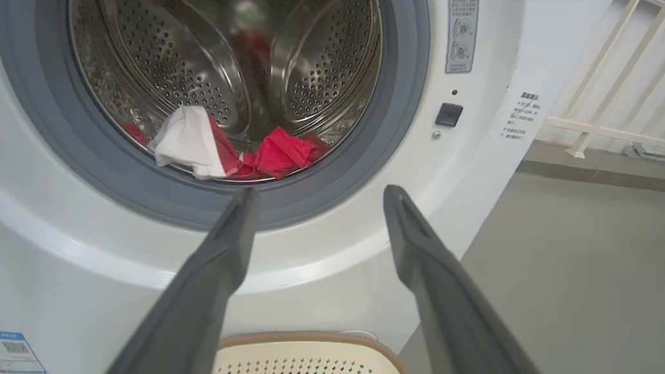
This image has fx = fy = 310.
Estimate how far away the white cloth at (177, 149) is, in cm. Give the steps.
True size ≈ 6.9 cm
Edge pixels: (155, 156), (214, 138)
Apparent size = √((214 - 155)² + (156 - 138)²) = 62 px
Depth = focal length · true size / apparent size = 310 · 6.9 / 62 = 34.5 cm
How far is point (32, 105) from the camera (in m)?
0.242
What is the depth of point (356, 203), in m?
0.358
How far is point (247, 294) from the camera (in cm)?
37.8
